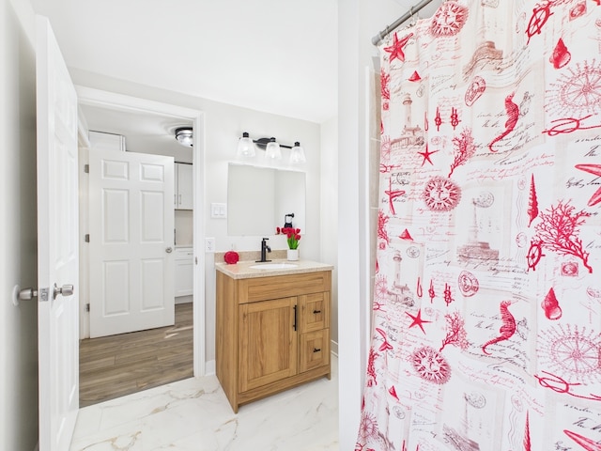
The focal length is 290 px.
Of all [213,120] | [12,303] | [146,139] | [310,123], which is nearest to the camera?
[12,303]

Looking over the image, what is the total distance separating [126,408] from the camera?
1860mm

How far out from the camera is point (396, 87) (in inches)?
42.3

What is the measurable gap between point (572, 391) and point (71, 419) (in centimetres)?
215

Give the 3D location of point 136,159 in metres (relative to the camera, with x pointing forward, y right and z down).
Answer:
(3.14, -1.77, -0.72)

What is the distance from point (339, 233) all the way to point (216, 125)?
64.4 inches

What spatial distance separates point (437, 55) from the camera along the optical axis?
3.14 ft

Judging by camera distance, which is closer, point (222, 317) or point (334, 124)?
point (222, 317)

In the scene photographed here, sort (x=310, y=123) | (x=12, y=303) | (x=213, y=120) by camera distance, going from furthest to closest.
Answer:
1. (x=310, y=123)
2. (x=213, y=120)
3. (x=12, y=303)

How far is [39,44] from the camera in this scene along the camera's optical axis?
106 cm

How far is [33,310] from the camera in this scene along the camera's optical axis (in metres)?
1.36

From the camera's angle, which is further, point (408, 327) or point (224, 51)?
point (224, 51)

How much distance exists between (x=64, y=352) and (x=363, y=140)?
5.65 ft

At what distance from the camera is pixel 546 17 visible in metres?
0.72

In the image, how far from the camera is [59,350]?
1318 mm

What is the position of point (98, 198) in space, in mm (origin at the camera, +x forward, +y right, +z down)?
(2959, -2062, -273)

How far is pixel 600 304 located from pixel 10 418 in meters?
1.86

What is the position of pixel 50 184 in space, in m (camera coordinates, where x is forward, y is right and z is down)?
(1.10, -0.95, -0.15)

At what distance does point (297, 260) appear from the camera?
260cm

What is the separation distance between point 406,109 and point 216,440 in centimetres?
189

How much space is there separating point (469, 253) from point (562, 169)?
0.30 metres

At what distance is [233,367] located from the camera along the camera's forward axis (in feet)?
6.07
